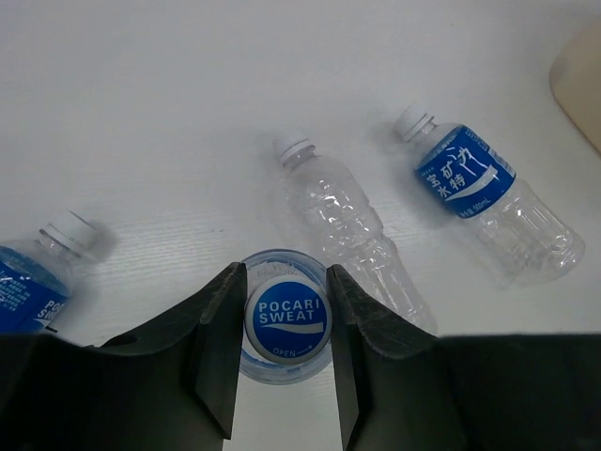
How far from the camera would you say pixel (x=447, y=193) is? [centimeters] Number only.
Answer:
33.8
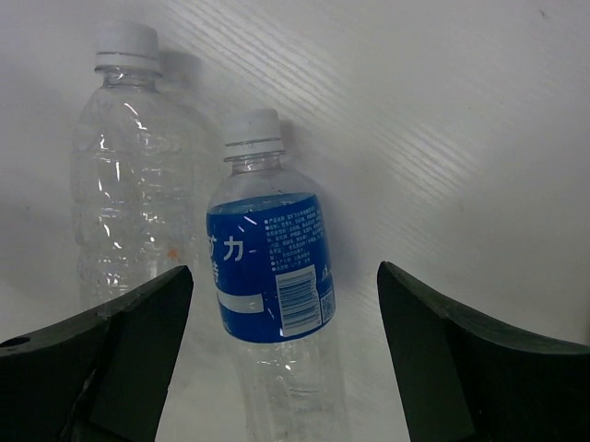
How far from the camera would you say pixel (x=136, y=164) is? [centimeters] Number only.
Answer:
23.3
